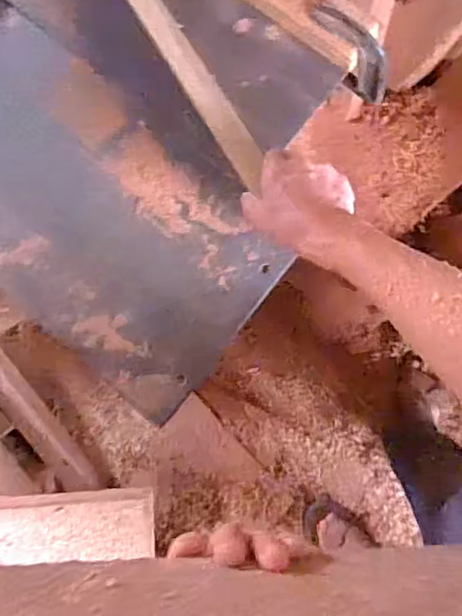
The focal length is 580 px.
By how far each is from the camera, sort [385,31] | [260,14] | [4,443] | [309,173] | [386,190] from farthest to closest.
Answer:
[4,443], [386,190], [385,31], [260,14], [309,173]

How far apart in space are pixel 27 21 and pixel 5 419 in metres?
0.792

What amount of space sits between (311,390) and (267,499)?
24.1cm

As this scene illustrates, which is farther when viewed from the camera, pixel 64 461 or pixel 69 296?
pixel 64 461

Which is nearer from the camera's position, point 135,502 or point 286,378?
point 135,502

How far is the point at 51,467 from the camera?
128.1 cm

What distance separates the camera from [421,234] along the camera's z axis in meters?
1.088

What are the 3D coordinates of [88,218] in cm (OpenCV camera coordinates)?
(-15.9, -10.4, 67.3)

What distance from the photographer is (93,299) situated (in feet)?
2.247

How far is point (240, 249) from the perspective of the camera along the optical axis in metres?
0.639

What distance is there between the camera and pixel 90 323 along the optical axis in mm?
668

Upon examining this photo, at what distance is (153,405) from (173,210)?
215 mm

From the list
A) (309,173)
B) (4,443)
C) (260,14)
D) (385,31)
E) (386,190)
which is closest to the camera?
(309,173)

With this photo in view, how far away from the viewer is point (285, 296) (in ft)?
4.314

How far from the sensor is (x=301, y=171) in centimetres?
54.8

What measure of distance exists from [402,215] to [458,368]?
2.542ft

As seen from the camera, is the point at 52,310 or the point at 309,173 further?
the point at 52,310

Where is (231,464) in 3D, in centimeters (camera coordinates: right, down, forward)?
(0.6, 32.8, 129.1)

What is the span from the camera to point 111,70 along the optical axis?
0.691 meters

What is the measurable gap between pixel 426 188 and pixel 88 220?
2.156ft

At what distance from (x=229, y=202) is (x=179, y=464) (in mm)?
789

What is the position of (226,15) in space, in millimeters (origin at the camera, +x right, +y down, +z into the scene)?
(-6, -344, 653)

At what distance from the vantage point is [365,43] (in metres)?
0.565
